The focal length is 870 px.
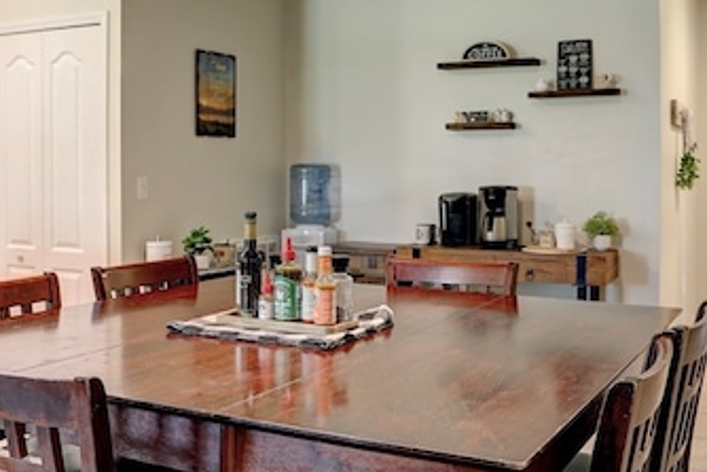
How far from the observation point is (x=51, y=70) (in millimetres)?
4322

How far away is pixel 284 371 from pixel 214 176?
3.33 meters

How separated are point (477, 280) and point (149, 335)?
3.85 ft

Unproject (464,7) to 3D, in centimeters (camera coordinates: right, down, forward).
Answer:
(65, -135, 506)

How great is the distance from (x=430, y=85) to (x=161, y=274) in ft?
9.34

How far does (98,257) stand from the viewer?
13.9ft

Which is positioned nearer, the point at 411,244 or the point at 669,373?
the point at 669,373

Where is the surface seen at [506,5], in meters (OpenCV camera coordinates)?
(0.88, -1.33, 4.95)

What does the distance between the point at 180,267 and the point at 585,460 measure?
138cm

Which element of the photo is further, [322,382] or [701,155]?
[701,155]

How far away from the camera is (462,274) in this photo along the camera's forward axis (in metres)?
2.81

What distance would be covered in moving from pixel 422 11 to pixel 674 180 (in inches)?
71.9

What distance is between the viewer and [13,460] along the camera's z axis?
1286 millimetres

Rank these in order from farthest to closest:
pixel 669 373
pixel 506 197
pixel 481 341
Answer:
1. pixel 506 197
2. pixel 481 341
3. pixel 669 373

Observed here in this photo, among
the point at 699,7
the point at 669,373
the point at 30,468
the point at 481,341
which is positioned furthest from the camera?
the point at 699,7

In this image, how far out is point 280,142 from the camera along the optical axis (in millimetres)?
5522

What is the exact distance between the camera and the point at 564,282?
4.42 m

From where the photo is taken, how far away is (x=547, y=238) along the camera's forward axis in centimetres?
473

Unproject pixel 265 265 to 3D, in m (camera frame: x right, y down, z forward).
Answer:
(-0.23, 0.07, 2.22)

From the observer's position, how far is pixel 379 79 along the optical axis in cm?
533

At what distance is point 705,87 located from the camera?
670 cm

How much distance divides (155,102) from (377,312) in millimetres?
2517

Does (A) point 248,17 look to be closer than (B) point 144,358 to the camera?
No
